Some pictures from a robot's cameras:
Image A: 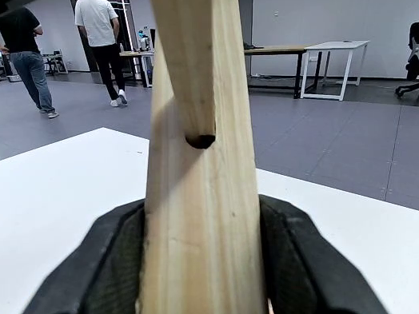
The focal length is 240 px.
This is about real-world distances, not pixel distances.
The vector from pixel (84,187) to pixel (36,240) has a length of 14.4 cm.
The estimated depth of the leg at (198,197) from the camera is 7.8 cm.
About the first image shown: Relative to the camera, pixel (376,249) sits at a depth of 29.7 cm.
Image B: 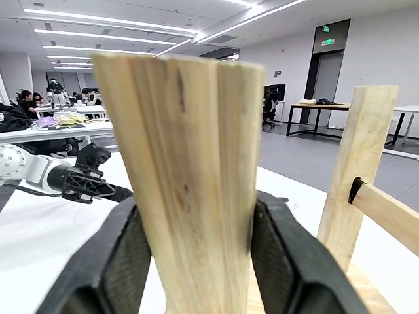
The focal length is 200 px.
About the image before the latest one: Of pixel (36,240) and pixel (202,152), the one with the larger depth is pixel (36,240).
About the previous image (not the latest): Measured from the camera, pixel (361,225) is 33.4 cm away.
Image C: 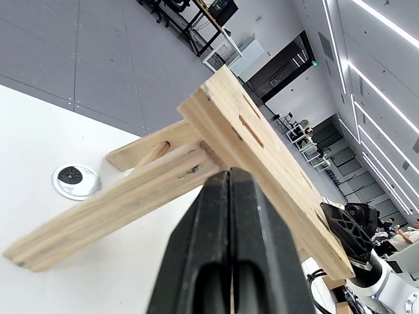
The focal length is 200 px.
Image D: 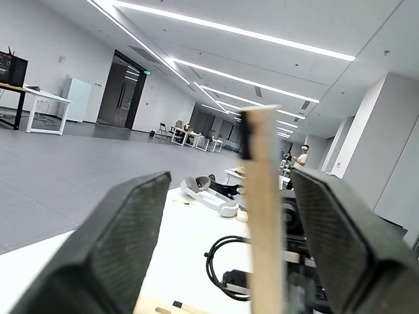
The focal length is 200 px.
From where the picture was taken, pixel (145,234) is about 7.3 cm away.
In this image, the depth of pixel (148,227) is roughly 7.6 cm.
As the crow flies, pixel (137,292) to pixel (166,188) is 4.3 cm.
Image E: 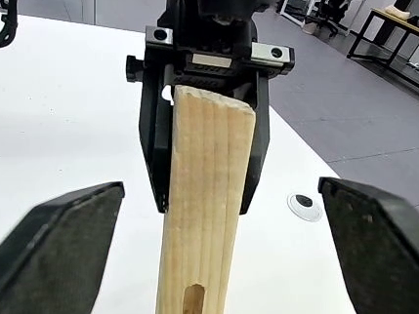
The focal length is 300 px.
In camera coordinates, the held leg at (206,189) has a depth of 13.2 cm.
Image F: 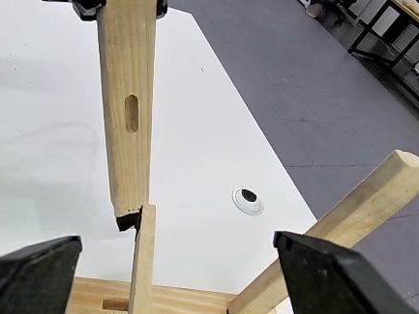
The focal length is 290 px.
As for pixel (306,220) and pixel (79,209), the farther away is pixel (306,220).
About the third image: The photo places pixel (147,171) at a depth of 15.4 cm.
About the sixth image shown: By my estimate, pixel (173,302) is 28.2 cm from the camera.
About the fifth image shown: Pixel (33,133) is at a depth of 42.4 cm.
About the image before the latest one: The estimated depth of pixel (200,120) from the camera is 12.5 cm.
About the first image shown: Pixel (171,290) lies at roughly 7.0 cm from the camera.
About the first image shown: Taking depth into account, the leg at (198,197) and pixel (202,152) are 1.6 cm apart.
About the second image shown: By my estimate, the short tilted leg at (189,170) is 6.2 cm from the camera.
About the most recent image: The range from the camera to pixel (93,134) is 44.2 cm.
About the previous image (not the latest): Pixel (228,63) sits 15.4 cm from the camera.
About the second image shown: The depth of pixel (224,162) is 6.3 cm.
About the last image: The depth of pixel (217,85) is 70.5 cm.
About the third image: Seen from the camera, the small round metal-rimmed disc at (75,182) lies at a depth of 30.0 cm.
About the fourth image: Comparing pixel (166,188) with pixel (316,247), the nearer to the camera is pixel (316,247).
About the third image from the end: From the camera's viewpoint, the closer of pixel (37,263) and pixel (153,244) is pixel (153,244).
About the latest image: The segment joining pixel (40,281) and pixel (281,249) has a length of 7.4 cm.
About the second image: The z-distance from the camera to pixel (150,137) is 5.9 cm.
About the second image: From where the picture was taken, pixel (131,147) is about 6.1 cm away.
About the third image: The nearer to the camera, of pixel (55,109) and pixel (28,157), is pixel (28,157).
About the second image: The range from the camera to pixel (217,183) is 6.5 cm.
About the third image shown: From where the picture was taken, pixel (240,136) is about 11.3 cm away.
